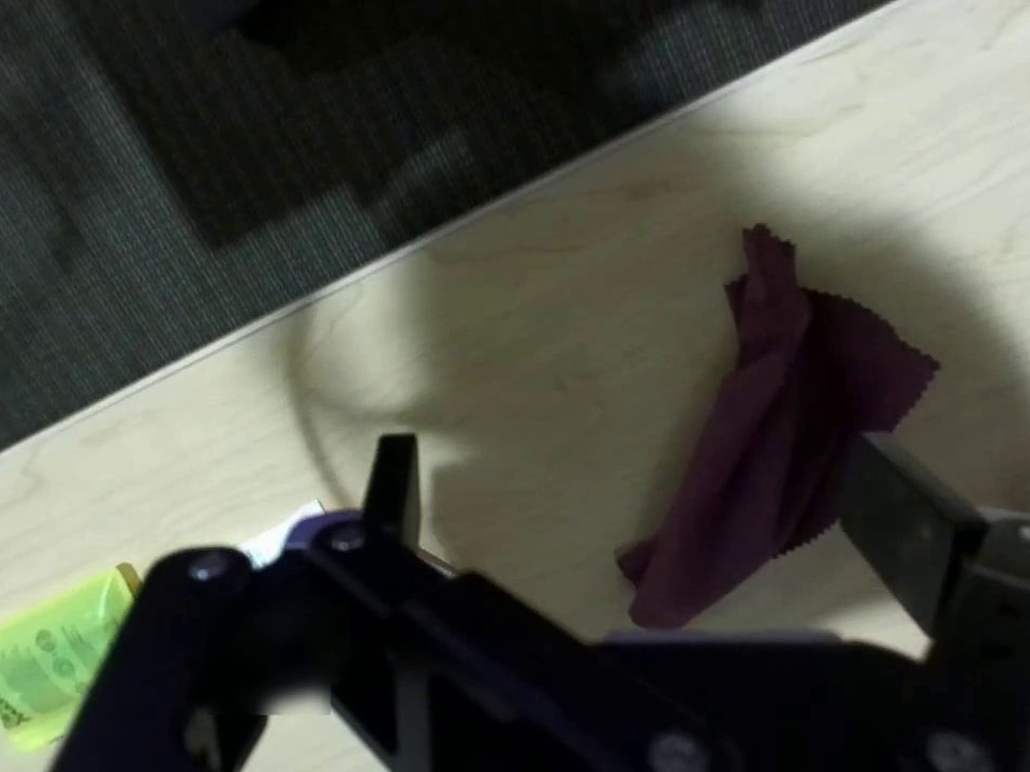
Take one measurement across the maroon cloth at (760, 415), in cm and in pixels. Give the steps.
Physical span ≈ 14.6 cm
Endpoints: (634, 598), (843, 298)
Span in the image = √((843 - 634)² + (598 - 298)²) = 366 px
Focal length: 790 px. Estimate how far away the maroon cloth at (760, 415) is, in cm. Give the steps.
Distance = focal length · physical span / span in the image = 790 · 14.6 / 366 = 31.5 cm
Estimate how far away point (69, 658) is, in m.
0.337
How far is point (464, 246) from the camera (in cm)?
29.6
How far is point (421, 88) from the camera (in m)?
1.030
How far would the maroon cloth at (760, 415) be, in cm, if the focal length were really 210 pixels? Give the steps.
Distance = focal length · physical span / span in the image = 210 · 14.6 / 366 = 8.4 cm
